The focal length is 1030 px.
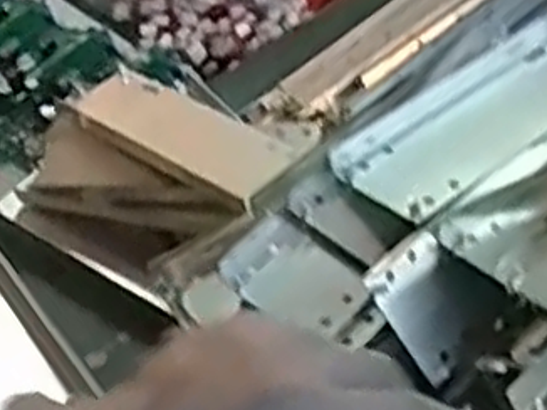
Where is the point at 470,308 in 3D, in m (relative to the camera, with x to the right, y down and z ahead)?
(0.095, 0.050, 0.515)

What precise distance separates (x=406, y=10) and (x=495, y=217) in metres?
0.363

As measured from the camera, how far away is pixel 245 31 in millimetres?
901

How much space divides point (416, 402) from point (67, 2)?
2.423 ft

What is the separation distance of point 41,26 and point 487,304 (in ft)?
1.744

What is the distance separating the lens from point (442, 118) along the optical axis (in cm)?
57.2

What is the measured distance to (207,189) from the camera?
0.632 m

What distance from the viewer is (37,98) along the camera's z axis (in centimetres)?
80.7

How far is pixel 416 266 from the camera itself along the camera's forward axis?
508 mm

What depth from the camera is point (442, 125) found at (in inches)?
22.50

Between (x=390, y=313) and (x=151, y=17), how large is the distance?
20.20 inches

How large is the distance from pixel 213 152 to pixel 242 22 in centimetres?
29.2

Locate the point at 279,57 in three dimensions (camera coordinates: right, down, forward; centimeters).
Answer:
(0.4, -11.7, 81.9)

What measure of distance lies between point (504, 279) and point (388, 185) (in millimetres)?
92

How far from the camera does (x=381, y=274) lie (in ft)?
1.616

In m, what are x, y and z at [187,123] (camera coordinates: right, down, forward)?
(-0.056, -0.053, 0.660)

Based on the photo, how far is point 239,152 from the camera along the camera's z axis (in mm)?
632

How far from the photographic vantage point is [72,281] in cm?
65.6
